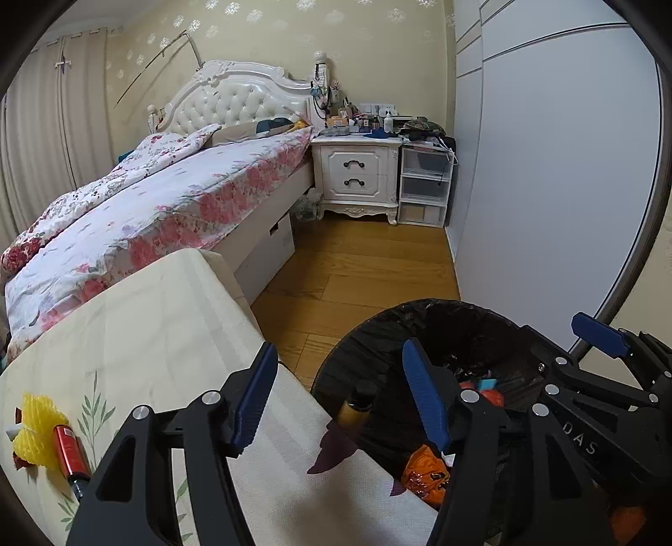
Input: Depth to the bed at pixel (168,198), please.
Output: 0.597 meters
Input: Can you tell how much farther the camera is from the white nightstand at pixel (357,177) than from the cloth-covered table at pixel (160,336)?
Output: 1.290 meters
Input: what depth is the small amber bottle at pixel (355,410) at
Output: 0.235 meters
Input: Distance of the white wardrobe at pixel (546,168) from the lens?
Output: 0.389 meters
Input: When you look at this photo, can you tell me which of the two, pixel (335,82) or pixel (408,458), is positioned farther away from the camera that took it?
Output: pixel (335,82)
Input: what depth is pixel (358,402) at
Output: 0.242 meters
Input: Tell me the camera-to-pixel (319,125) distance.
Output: 1.596 meters
